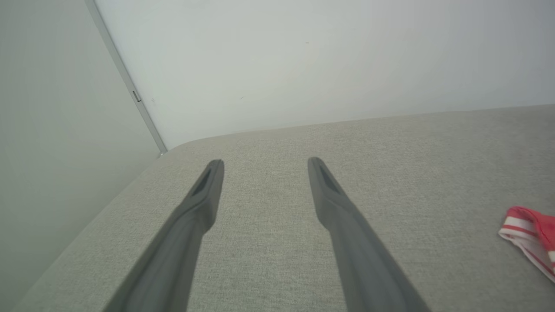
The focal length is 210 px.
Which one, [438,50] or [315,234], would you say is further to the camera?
[438,50]

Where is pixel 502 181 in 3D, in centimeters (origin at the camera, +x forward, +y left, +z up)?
(23.2, -26.0, -3.6)

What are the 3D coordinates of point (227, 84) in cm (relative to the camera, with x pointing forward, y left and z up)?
(64.1, 15.0, 19.8)

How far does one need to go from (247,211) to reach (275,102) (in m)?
0.442

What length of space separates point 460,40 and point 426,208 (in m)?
0.514

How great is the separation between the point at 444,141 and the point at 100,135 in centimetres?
77.1

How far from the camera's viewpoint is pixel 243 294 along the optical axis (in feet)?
0.616

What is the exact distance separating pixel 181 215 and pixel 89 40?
723mm

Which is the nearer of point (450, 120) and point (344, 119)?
point (450, 120)

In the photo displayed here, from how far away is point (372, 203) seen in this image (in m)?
0.242

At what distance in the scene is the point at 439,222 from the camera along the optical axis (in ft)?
0.681

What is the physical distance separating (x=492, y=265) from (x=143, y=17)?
0.823m

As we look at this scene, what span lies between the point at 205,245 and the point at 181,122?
59.5cm

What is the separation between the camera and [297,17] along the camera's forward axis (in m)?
0.524

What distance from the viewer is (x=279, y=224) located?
24.2cm

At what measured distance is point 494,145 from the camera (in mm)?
286

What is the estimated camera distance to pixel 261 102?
655 mm

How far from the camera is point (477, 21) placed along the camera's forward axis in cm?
46.7

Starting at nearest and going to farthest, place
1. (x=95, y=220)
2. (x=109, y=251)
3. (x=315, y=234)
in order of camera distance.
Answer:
(x=315, y=234)
(x=109, y=251)
(x=95, y=220)

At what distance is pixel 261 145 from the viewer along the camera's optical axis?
1.382 feet

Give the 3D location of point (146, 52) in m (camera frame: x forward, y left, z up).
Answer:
(0.620, 0.389, 0.292)

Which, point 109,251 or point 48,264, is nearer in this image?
point 109,251

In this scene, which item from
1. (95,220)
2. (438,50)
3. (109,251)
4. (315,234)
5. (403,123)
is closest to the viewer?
(315,234)
